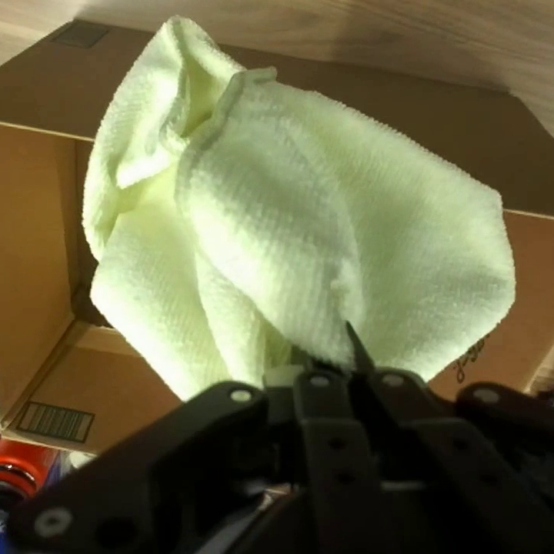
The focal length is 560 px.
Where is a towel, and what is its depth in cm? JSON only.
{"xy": [282, 224], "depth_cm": 15.6}
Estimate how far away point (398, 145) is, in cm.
17.5
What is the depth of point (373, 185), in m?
0.17
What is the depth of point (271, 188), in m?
0.16
